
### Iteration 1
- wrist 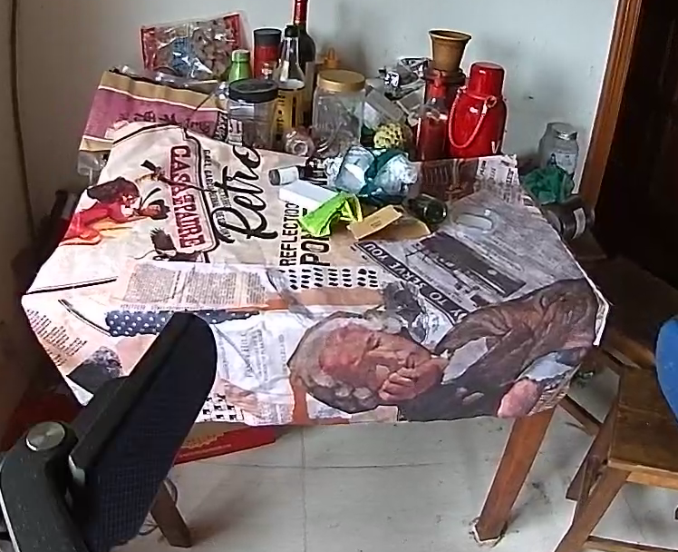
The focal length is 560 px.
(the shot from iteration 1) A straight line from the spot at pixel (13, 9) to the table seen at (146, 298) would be 97.5cm long.

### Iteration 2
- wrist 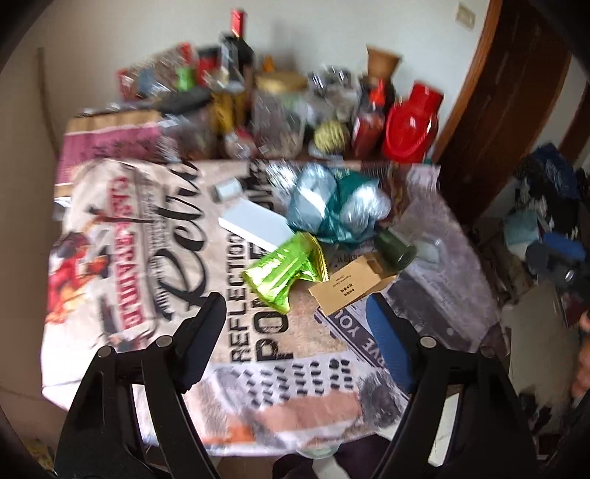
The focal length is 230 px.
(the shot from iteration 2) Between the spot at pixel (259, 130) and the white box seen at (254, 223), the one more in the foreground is the white box seen at (254, 223).

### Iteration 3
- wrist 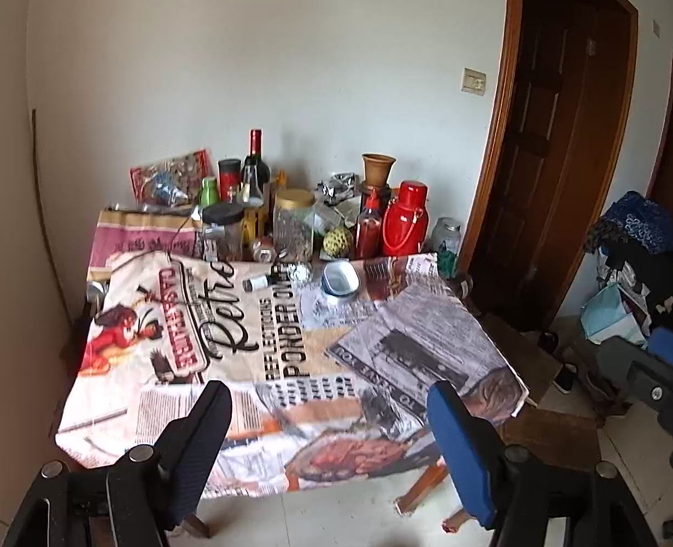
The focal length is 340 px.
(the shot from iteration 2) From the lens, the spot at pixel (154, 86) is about 42.7cm away.

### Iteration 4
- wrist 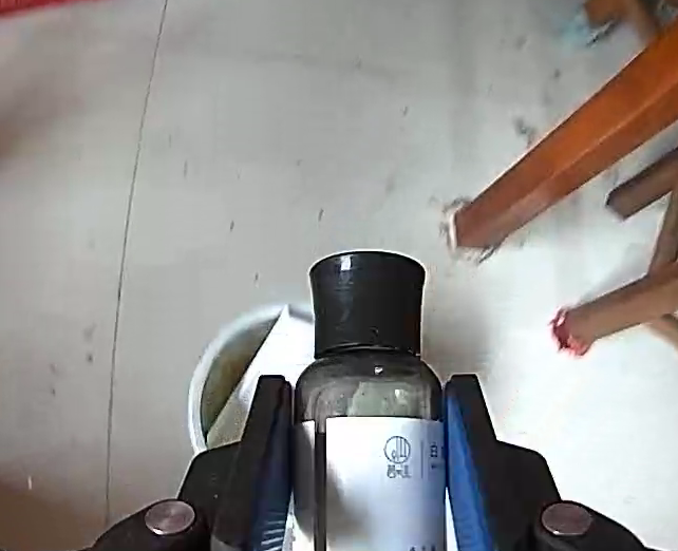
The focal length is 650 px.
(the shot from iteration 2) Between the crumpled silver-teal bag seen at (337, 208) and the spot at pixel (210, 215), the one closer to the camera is the crumpled silver-teal bag seen at (337, 208).
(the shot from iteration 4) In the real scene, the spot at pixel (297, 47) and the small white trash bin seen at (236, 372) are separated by 45.5cm, point to point.
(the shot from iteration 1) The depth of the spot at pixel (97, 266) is 73.6cm.
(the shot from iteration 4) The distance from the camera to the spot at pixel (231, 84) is 76.9cm.
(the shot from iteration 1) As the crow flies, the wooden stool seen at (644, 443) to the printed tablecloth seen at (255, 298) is 67.9cm.
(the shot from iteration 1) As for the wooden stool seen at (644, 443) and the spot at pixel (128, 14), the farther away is the spot at pixel (128, 14).
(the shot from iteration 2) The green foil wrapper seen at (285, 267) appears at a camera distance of 25.1cm.
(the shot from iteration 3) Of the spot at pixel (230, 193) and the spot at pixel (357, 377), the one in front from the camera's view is the spot at pixel (357, 377).
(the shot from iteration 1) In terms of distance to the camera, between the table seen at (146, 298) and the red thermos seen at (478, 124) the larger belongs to the red thermos.
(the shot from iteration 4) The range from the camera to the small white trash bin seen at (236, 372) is 55.9cm.
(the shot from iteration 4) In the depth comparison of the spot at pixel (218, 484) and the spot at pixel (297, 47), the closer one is the spot at pixel (218, 484).
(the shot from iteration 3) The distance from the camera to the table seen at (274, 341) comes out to 56.6cm.
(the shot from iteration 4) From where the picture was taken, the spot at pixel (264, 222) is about 73.2cm away.
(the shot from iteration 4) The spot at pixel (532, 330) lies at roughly 77.8cm from the camera.
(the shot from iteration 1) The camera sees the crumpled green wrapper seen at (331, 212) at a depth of 82.3cm.
